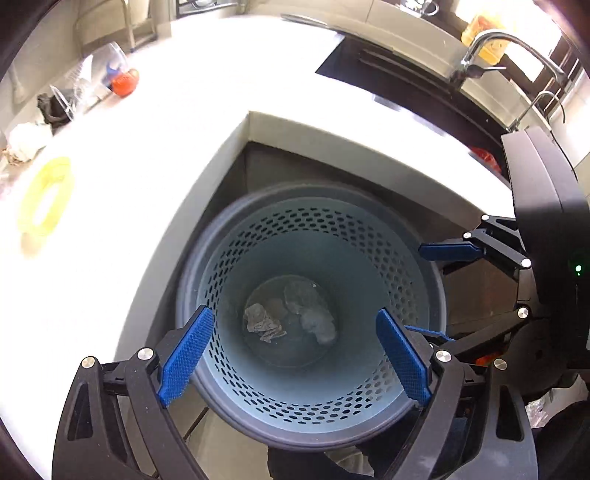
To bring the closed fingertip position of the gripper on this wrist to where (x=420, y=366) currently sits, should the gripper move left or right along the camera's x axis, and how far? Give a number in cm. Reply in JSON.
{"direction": "right", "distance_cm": 4.7}

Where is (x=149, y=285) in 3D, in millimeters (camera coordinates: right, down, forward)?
(-89, 24, 117)

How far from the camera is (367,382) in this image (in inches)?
9.14

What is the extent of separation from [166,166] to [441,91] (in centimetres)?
65.0

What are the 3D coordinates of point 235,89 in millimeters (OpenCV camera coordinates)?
(-61, -161, 184)

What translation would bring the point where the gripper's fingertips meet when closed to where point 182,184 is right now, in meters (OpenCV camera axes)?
(-0.075, -0.076, 0.002)

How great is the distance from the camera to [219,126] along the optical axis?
15.9 centimetres

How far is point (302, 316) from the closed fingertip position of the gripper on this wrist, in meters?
0.284

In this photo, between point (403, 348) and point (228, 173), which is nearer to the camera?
point (403, 348)

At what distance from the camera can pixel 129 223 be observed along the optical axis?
11.7 centimetres

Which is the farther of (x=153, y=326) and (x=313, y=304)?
(x=313, y=304)

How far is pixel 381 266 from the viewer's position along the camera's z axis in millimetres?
289

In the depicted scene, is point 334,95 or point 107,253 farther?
point 334,95

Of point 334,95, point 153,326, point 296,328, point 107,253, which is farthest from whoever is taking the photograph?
point 296,328

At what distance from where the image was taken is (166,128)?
151 millimetres

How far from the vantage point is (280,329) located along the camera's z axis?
38.6 centimetres

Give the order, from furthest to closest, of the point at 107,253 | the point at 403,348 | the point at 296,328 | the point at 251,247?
1. the point at 296,328
2. the point at 251,247
3. the point at 107,253
4. the point at 403,348

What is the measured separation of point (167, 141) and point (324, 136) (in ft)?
0.428

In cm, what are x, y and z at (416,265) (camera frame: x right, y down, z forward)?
(13.9, 2.1, 23.1)

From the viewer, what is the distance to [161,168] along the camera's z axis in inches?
5.32

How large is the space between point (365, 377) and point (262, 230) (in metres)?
0.229

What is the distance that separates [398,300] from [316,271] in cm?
17.1

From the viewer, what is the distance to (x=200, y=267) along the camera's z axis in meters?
0.185

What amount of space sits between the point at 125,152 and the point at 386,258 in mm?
309

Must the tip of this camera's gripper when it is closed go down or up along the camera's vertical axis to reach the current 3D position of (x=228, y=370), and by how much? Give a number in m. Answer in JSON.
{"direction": "down", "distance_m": 0.096}

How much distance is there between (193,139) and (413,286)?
10.71 inches

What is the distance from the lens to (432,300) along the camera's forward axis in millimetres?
210
